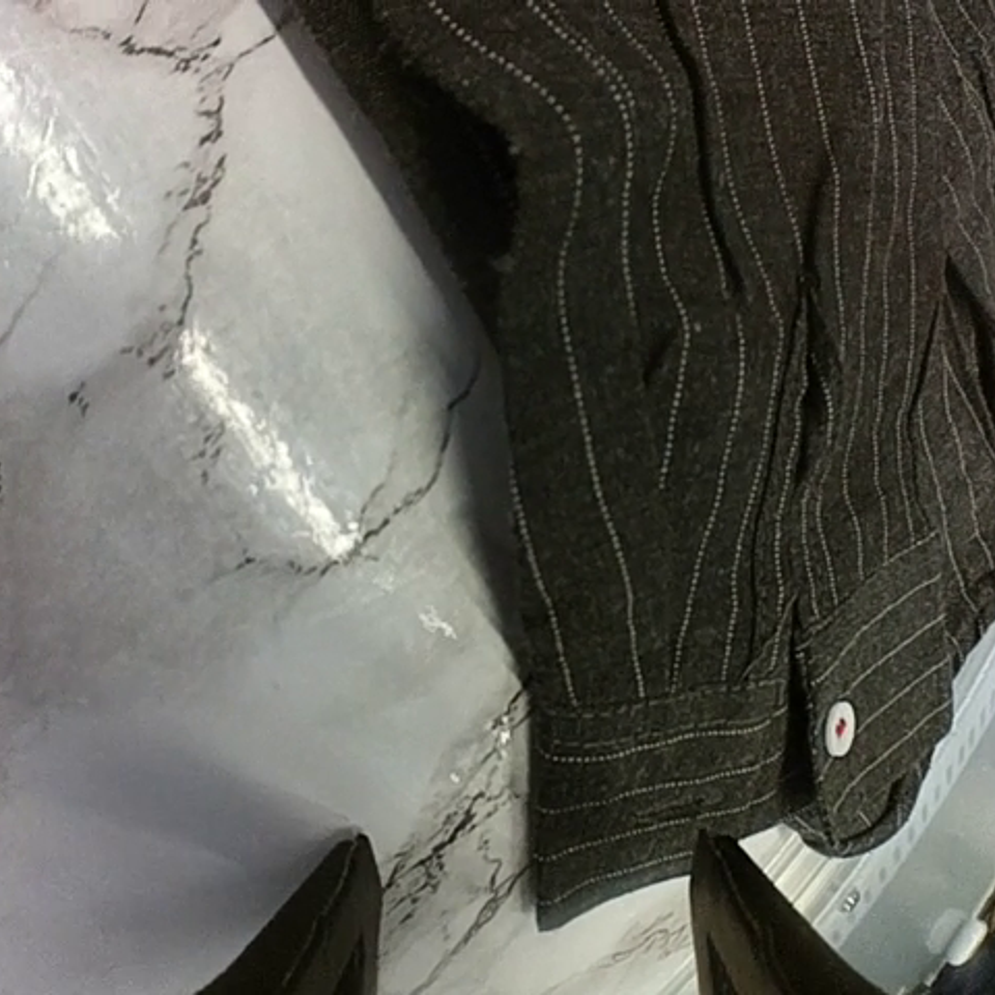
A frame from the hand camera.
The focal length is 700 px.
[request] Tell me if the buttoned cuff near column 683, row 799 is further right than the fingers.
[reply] yep
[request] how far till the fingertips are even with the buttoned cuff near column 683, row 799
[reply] 2.1 centimeters ahead.
